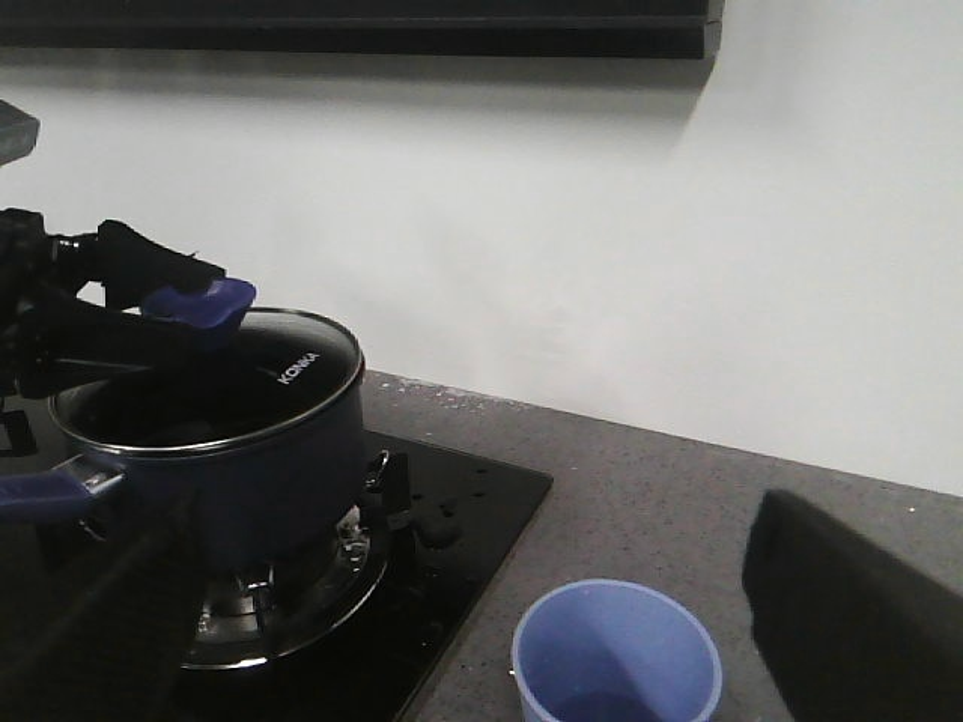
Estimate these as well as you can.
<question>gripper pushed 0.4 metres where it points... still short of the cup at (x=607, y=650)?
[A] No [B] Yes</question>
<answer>[A]</answer>
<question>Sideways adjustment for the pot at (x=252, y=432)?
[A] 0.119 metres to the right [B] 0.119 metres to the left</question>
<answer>[B]</answer>
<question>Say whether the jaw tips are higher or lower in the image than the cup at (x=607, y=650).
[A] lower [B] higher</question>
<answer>[B]</answer>
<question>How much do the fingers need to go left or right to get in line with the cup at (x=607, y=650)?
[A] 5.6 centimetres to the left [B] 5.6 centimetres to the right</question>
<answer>[B]</answer>
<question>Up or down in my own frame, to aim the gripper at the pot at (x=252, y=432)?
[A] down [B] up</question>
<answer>[A]</answer>
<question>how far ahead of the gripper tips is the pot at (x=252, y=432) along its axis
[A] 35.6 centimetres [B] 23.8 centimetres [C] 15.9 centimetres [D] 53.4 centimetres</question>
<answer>[B]</answer>
